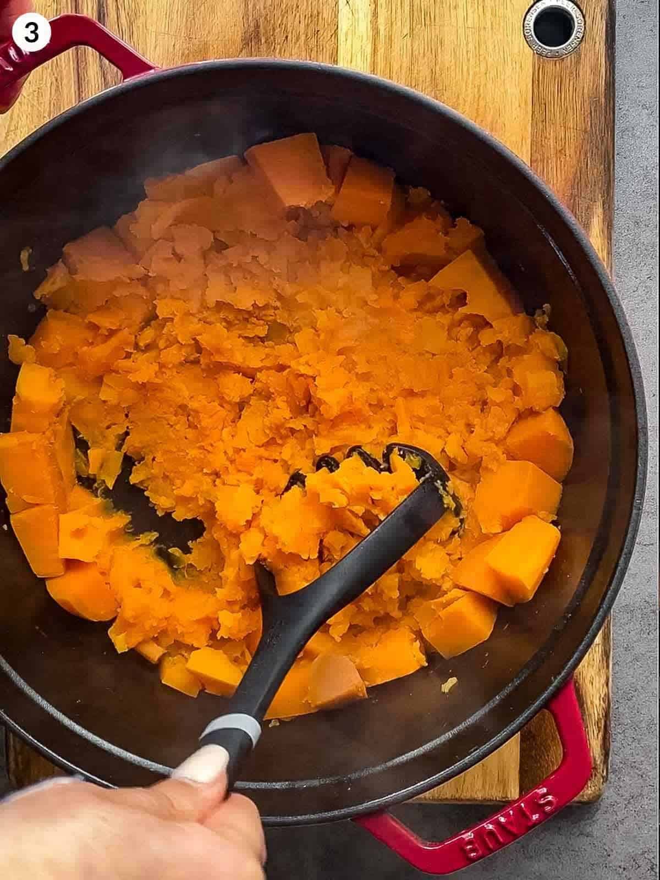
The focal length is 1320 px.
The distance from the camera to the orange squash cube at (523,556) is 21.1 inches.
